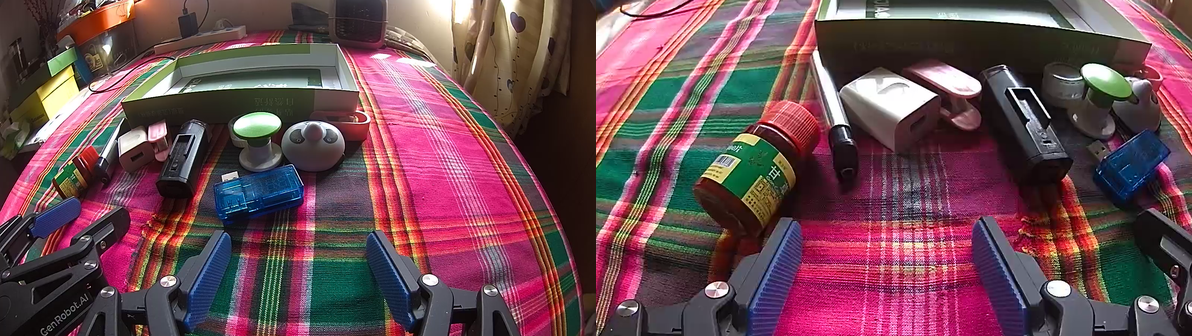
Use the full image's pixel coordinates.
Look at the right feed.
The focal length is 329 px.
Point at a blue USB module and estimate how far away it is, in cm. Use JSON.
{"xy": [1131, 166], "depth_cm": 12.9}
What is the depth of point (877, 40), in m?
0.183
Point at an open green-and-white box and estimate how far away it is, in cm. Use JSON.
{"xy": [972, 11], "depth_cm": 26.5}
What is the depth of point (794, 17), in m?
0.267
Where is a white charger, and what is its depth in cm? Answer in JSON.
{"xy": [892, 108], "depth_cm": 14.7}
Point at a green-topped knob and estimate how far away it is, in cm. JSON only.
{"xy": [1102, 97], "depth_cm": 14.9}
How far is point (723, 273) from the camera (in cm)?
11.0
